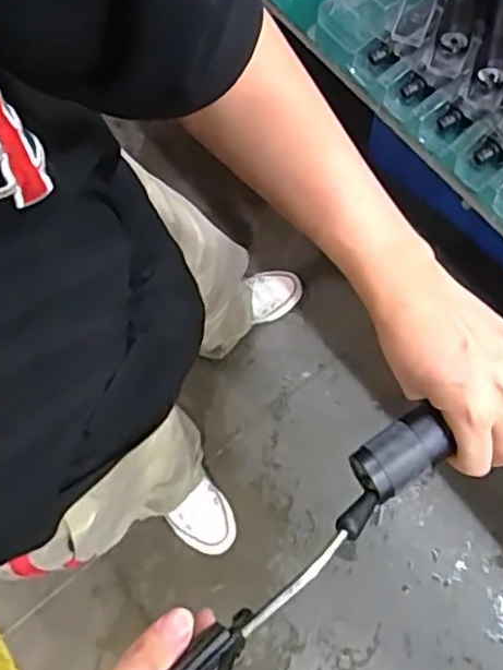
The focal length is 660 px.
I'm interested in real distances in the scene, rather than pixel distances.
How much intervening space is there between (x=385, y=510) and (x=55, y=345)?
39.56 inches

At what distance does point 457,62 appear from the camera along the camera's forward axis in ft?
1.967

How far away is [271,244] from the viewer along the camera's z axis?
52.47 inches

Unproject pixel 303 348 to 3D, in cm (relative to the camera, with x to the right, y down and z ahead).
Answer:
(10.5, 2.2, 132.2)

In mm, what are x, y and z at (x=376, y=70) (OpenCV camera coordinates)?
(131, -276, 654)

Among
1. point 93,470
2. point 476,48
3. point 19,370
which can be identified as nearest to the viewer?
point 19,370

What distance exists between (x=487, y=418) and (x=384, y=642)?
36.49 inches

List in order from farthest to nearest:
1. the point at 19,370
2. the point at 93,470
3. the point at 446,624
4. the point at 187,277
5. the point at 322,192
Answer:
the point at 446,624 > the point at 187,277 > the point at 93,470 > the point at 322,192 > the point at 19,370

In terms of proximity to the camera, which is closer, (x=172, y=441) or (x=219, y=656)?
(x=219, y=656)

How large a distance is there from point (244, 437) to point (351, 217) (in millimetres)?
957

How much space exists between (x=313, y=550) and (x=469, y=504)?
288 mm

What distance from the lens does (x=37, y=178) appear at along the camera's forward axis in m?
0.268

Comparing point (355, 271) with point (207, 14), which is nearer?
point (207, 14)

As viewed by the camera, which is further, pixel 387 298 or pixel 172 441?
pixel 172 441

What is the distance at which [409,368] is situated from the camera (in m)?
0.395

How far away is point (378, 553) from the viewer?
1.225 meters

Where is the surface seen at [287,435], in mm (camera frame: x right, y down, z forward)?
(71, 181, 1290)

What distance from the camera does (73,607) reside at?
48.96 inches

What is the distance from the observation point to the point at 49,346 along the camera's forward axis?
33.7cm

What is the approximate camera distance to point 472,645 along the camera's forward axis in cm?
117.6

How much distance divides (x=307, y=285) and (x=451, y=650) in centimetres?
66.6

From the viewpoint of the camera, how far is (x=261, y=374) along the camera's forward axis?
4.322ft

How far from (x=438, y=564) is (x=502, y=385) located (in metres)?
0.930
